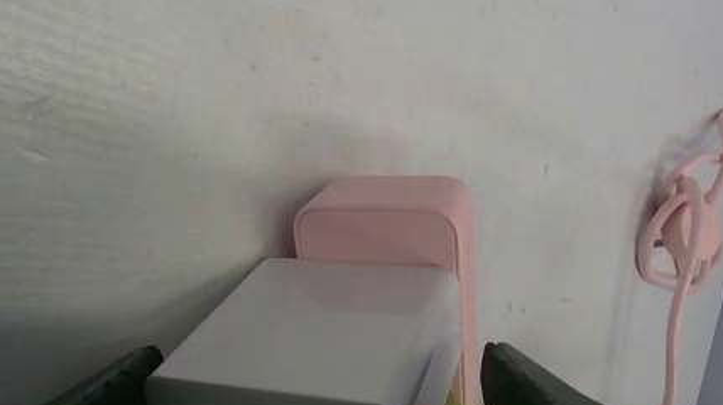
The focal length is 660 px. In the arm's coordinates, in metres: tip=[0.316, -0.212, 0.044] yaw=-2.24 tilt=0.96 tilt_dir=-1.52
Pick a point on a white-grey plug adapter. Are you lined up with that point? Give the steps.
White-grey plug adapter: at (318, 383)
Going straight down, the gripper lands at: (324, 355)
Gap right in the picture: about -0.018 m
Gap up in the picture: about 0.005 m (as if seen from straight overhead; perspective puts the point's pixel below the landing spot)
Picture right, in the arm's axes = (cos(yaw), sin(yaw)) = (cos(-2.24), sin(-2.24)) = (-0.620, -0.784)
Picture up, in the arm's axes = (-sin(yaw), cos(yaw)) = (0.784, -0.620)
Move = gap right * picture right + gap up * picture up = -0.018 * (-0.620, -0.784) + 0.005 * (0.784, -0.620) = (0.015, 0.011) m
Goal = tip + move = (0.316, -0.212) + (0.015, 0.011) = (0.331, -0.201) m
Length of the move = sqrt(0.015^2 + 0.011^2) = 0.019 m
Lined up (within 0.02 m)? 0.019 < 0.02, so yes
